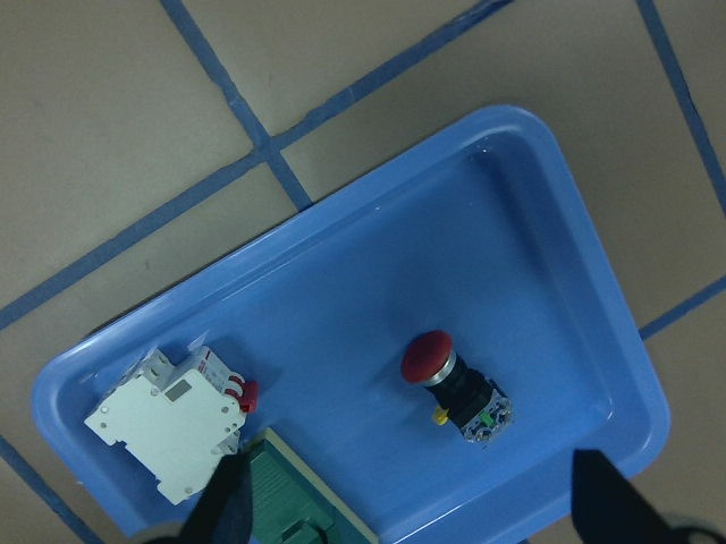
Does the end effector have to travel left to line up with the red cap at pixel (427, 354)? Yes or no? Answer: No
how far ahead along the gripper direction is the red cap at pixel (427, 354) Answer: Approx. 13.7 centimeters.
